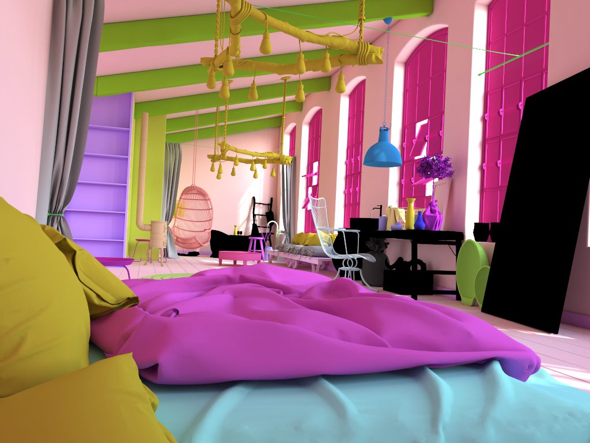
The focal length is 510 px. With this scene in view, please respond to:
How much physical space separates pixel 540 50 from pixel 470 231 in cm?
211

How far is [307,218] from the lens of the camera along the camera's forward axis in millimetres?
12713

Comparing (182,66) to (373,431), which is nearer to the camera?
(373,431)

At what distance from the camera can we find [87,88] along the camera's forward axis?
4251 mm

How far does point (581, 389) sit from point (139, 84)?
7.26 meters

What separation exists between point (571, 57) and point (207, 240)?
764 centimetres

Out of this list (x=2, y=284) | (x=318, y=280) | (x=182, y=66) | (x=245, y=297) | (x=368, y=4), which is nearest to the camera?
(x=2, y=284)

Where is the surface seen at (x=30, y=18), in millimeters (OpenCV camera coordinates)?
(-1779, -1401, 3434)

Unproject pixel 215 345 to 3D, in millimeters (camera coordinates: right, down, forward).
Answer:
(-227, 337, 1454)

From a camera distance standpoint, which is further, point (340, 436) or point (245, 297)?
point (245, 297)

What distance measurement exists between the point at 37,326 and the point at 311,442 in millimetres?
723

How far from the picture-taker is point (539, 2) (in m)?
5.42

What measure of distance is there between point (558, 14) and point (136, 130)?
27.2ft

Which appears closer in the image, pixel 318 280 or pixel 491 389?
pixel 491 389

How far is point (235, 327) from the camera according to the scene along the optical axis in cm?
151

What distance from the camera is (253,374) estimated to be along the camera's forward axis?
1464mm

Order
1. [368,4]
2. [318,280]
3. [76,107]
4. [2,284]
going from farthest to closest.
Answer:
[368,4]
[76,107]
[318,280]
[2,284]

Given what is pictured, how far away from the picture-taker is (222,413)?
1294 mm

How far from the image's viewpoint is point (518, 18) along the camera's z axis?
18.8 feet

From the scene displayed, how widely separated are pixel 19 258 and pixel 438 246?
19.5 ft

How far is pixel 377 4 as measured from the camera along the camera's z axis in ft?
22.4

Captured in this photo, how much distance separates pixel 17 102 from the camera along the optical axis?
3.22m

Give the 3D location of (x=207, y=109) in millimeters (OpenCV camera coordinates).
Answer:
(-2034, -2717, 11828)
